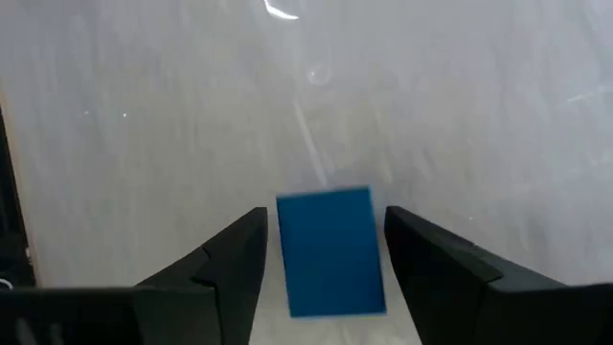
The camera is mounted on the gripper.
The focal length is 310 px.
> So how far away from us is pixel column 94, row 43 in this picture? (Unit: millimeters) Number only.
141
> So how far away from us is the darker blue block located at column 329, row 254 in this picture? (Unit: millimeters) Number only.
89
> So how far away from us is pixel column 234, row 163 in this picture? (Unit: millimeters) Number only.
123
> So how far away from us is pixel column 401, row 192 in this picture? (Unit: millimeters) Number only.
111
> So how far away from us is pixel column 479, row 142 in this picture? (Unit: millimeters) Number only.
107
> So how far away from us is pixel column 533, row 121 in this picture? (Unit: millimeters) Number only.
105
